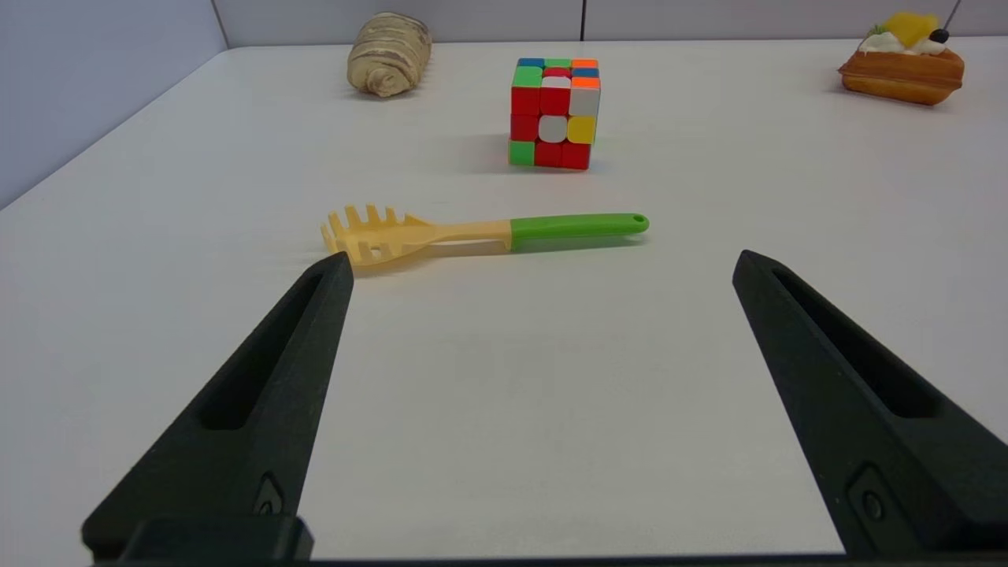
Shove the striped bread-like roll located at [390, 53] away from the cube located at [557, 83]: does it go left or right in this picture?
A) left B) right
A) left
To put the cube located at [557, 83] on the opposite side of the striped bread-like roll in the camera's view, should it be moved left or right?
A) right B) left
B) left
